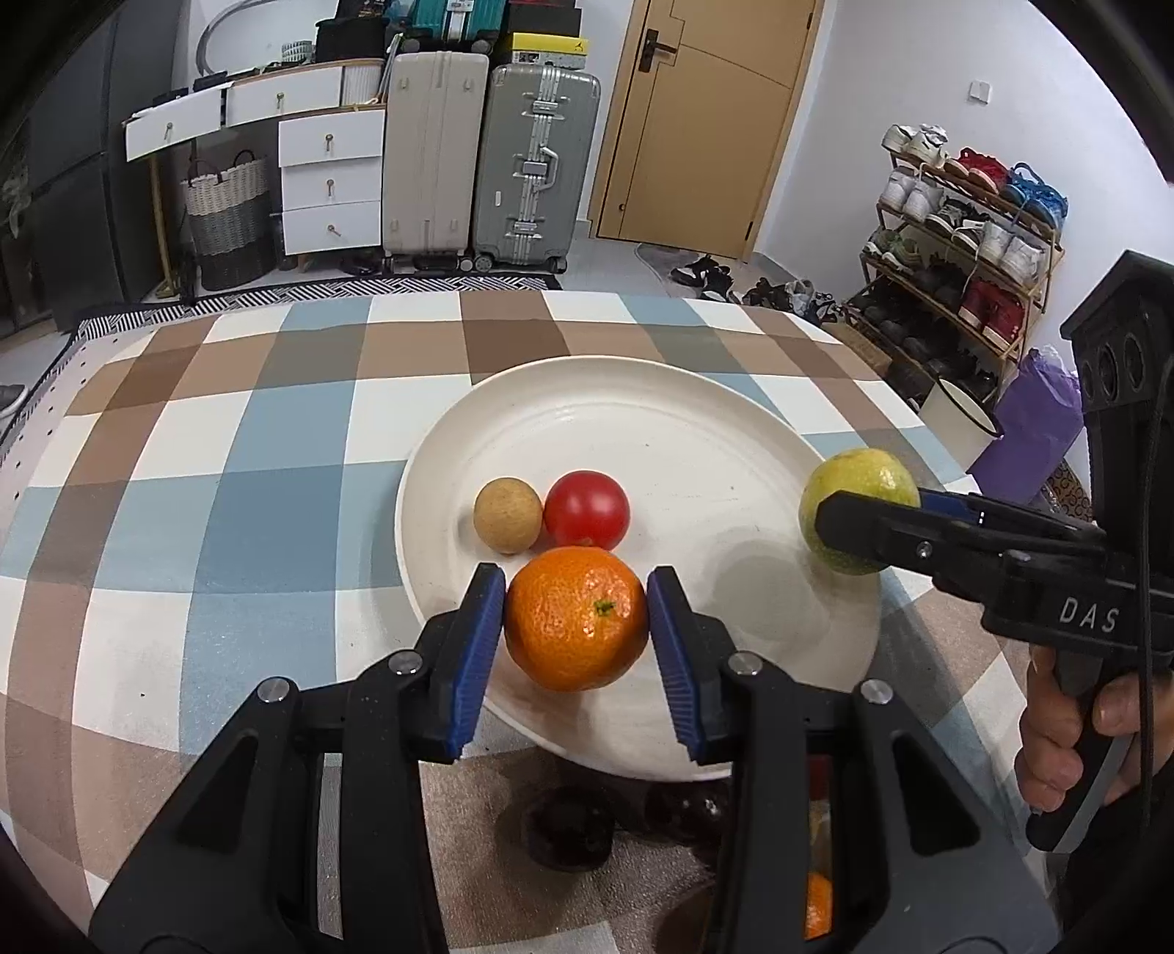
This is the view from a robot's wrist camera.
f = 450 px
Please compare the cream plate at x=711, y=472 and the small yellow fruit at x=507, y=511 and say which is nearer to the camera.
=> The small yellow fruit.
